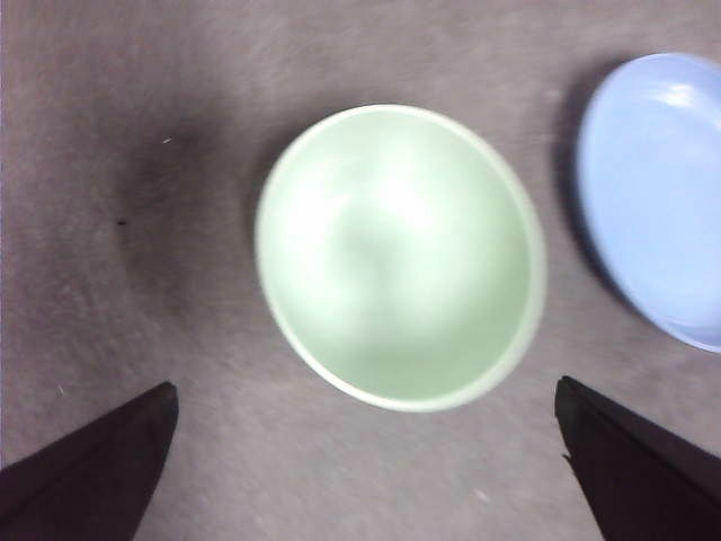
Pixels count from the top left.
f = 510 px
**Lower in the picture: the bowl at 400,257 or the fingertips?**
the fingertips

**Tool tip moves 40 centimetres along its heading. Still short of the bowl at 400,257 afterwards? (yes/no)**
no

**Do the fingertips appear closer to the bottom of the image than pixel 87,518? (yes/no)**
no

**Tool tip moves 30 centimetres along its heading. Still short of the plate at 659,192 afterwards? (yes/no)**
no

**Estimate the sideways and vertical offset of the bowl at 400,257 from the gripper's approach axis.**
right by 1.7 centimetres and down by 2.3 centimetres

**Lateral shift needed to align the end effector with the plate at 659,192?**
right by 19.6 centimetres

